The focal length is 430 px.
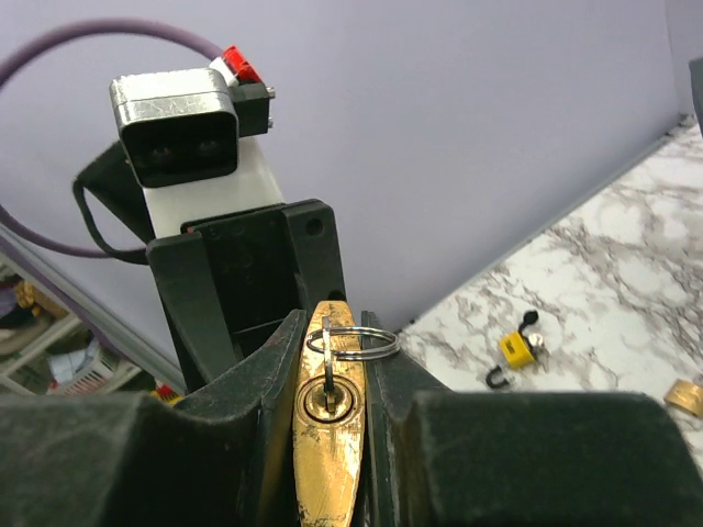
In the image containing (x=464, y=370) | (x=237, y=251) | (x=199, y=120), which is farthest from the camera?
(x=464, y=370)

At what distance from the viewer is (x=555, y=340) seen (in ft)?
2.020

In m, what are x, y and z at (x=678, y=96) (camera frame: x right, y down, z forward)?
(0.620, -0.325, 0.816)

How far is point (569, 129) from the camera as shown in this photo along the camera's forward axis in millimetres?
774

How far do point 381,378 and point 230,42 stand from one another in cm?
58.8

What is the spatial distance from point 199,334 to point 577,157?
833 millimetres

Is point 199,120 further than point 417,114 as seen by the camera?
No

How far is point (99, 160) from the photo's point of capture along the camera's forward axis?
21.8cm

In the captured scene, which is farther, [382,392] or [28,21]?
[28,21]

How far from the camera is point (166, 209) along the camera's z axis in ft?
0.593

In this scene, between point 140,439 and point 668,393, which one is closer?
point 140,439

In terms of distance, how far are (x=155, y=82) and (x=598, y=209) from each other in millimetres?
783

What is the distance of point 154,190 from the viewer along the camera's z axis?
0.179m

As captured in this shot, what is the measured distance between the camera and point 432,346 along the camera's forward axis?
2.400ft

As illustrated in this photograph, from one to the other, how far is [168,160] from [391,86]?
546 millimetres

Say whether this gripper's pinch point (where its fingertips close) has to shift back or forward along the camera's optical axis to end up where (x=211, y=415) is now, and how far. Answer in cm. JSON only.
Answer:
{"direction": "back", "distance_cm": 8.0}

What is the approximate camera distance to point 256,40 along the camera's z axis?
56.6 cm

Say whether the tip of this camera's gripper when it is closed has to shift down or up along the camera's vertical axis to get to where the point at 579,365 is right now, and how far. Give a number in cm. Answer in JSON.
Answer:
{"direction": "down", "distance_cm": 11.2}

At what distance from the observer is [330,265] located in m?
0.183

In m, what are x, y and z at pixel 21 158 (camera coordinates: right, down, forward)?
(-0.414, -0.133, 0.530)

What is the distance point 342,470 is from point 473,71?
708mm

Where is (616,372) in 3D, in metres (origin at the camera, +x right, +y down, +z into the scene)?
(0.330, 0.135, 0.538)

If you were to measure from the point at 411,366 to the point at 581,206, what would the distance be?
2.631 feet

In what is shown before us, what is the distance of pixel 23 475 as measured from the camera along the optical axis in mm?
31

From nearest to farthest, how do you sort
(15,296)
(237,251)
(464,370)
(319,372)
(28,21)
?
(319,372), (237,251), (28,21), (464,370), (15,296)

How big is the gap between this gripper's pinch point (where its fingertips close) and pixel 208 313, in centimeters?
5.2

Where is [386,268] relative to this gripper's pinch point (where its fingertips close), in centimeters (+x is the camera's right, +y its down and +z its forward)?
(6.3, -1.5, 63.3)
